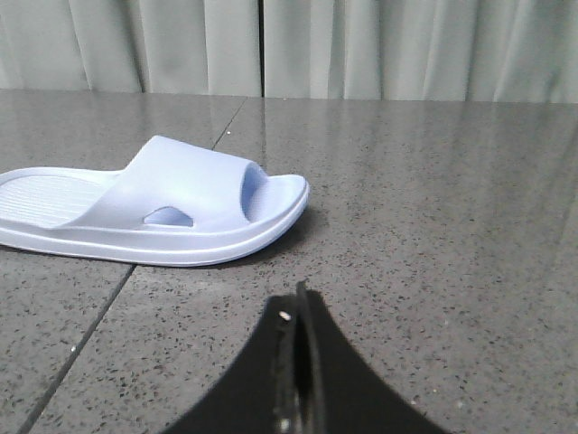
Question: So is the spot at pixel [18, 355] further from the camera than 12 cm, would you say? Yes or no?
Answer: yes

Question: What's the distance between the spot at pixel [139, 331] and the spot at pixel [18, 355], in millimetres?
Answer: Estimated: 56 mm.

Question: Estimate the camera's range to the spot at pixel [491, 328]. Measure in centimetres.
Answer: I'd say 23.8 cm.

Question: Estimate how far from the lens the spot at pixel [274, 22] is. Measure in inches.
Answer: About 26.8 in.

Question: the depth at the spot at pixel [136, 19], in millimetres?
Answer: 698 mm.

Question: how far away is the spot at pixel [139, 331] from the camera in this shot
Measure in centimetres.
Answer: Depth: 23.4 cm.

